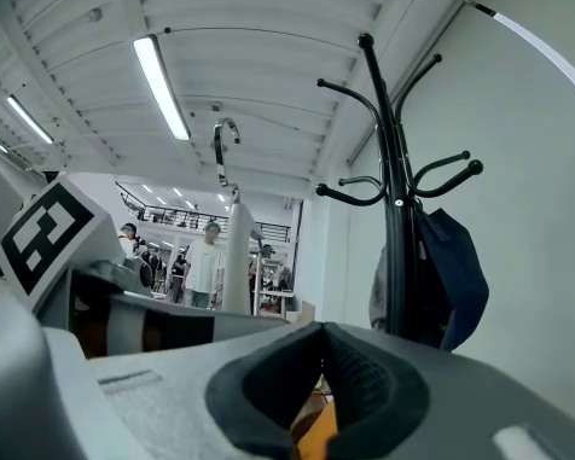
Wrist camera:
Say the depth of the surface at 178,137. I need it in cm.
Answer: about 188.1 centimeters
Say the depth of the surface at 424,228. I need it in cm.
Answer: about 20.8 centimeters
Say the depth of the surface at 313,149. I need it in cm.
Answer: about 233.5 centimeters
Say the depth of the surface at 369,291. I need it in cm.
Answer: about 114.2 centimeters
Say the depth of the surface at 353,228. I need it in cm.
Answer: about 160.7 centimeters
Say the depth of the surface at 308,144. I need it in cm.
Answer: about 225.8 centimeters
